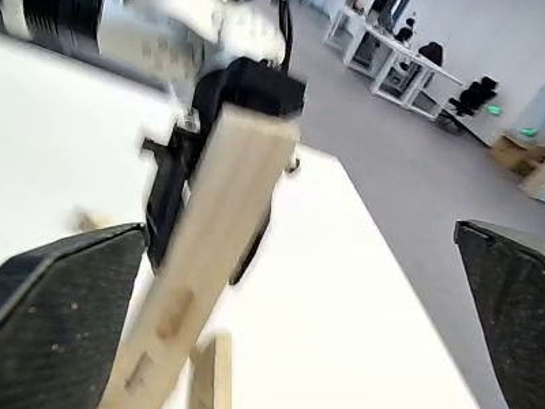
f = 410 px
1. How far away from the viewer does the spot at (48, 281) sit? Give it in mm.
66 mm
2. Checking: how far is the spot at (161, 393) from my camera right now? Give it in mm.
229 mm
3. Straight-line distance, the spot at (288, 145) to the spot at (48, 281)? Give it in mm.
134 mm
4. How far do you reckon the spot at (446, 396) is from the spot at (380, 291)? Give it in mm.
158 mm
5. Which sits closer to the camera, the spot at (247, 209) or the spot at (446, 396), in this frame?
the spot at (247, 209)
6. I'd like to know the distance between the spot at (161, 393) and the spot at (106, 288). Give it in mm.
172 mm
